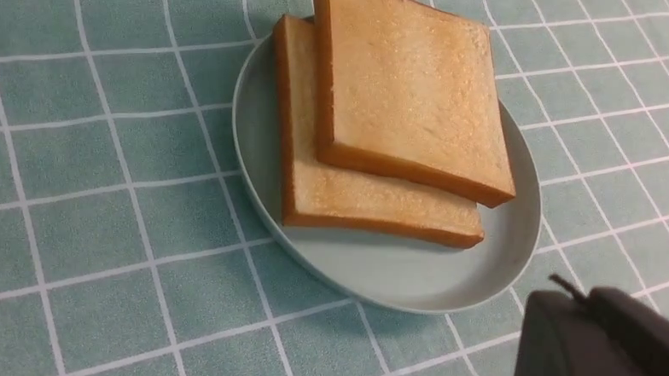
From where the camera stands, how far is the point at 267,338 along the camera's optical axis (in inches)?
13.84

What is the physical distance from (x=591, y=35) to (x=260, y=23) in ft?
0.897

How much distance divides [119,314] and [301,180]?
10.3cm

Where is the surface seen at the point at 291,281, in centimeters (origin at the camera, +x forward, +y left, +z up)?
(37.1, 2.1, -4.5)

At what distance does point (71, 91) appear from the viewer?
361 mm

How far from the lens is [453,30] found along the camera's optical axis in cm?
44.6

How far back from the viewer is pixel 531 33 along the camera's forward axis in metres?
0.548

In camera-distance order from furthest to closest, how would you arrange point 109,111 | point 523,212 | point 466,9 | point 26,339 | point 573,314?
point 466,9
point 523,212
point 109,111
point 26,339
point 573,314

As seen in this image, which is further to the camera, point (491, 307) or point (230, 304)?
point (491, 307)

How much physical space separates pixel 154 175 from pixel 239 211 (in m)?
0.045

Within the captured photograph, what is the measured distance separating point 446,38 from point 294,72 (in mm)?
102

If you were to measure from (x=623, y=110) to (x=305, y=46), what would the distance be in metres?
0.268

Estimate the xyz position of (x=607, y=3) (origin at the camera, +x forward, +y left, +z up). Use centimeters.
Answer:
(60.9, -21.0, 14.3)

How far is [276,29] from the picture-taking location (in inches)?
16.04

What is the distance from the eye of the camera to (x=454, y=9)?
1.702ft

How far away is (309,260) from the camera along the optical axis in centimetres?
36.2

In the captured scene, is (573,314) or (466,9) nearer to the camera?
(573,314)

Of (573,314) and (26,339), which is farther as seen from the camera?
(26,339)

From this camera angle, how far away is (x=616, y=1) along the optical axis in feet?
2.018

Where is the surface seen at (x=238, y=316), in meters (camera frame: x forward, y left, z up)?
(0.350, 0.044, -0.058)

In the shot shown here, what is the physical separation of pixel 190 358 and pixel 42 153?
0.114 meters

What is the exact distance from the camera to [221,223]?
368mm

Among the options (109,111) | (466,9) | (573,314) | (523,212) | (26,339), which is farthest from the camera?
(466,9)
